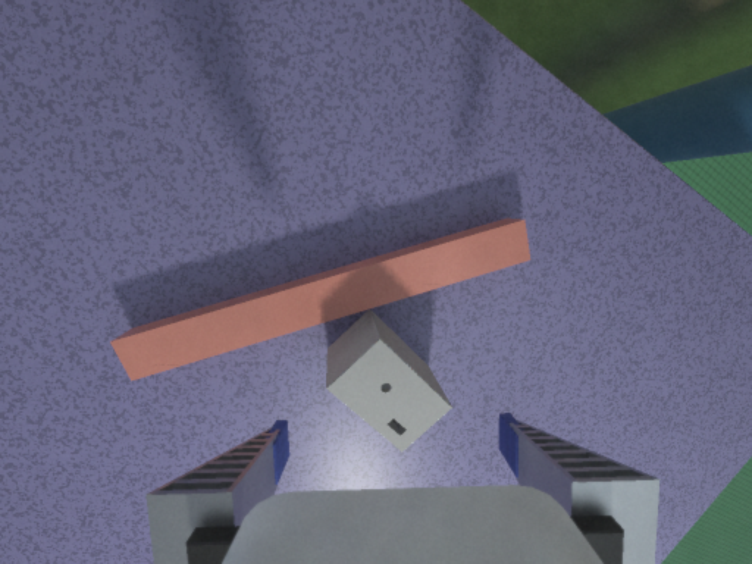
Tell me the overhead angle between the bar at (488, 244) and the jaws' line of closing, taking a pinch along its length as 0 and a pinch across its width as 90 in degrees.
13
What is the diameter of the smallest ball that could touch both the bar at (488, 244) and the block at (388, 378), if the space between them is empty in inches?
0.3
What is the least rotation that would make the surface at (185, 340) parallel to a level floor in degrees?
0
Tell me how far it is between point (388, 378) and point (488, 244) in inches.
4.1
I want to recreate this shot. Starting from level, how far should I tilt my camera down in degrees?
74
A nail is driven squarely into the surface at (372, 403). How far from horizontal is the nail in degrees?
90
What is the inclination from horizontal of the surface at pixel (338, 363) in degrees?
90
